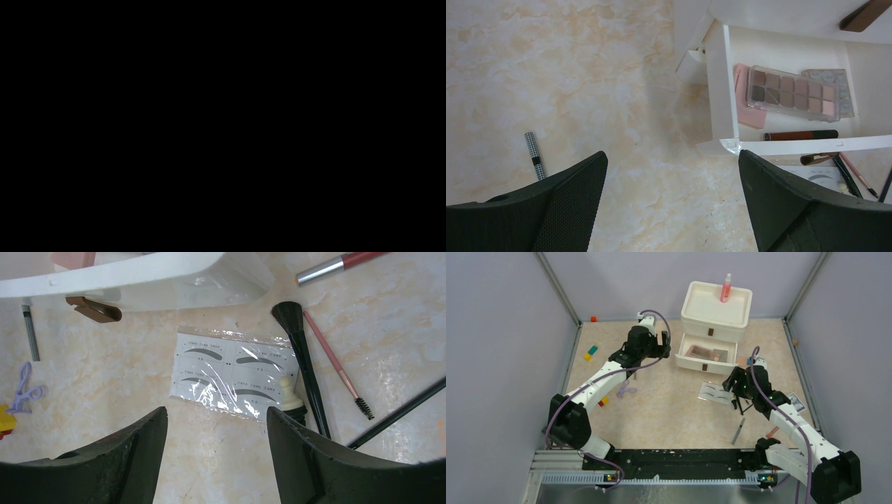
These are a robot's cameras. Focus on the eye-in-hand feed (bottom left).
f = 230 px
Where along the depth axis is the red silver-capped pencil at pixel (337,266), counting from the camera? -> 20 cm.
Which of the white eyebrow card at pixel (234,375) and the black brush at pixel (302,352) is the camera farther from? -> The white eyebrow card.
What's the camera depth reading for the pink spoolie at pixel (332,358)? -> 22 cm.
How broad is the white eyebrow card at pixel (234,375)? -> 9 cm.
